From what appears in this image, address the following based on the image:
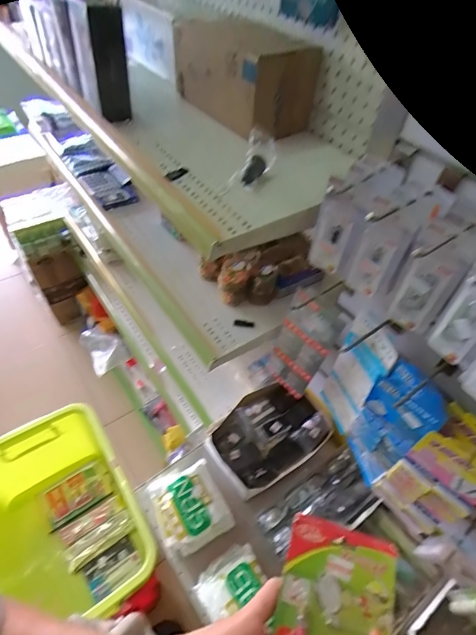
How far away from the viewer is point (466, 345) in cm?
42.4

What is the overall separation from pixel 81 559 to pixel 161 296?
0.787m

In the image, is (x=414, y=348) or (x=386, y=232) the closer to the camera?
(x=386, y=232)

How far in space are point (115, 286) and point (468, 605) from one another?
4.183 ft

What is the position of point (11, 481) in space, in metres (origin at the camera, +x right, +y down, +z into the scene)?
(-0.686, 0.496, 1.131)

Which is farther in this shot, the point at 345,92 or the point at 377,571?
the point at 345,92

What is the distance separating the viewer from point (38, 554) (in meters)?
1.077

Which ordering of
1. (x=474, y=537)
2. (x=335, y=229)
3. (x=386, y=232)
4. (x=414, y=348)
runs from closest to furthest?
(x=386, y=232), (x=335, y=229), (x=414, y=348), (x=474, y=537)

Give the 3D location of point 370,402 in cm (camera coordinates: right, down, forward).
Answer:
(20.4, 13.0, 57.6)

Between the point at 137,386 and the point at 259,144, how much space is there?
132.3 cm

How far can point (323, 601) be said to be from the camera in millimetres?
336

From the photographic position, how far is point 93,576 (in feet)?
3.415

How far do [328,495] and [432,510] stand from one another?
10.60 inches

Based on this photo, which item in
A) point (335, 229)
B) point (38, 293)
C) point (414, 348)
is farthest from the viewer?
point (38, 293)

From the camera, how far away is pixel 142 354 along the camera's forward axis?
5.501 ft

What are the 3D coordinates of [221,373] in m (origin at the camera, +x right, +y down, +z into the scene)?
(-0.045, 0.151, 1.016)

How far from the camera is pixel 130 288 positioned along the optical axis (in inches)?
52.99

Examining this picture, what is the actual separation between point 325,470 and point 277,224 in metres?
0.589

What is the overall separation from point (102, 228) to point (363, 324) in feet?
3.018

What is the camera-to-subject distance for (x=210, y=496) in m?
0.736

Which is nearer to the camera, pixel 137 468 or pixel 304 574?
pixel 304 574

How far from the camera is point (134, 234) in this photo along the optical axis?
1038mm

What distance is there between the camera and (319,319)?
628 millimetres
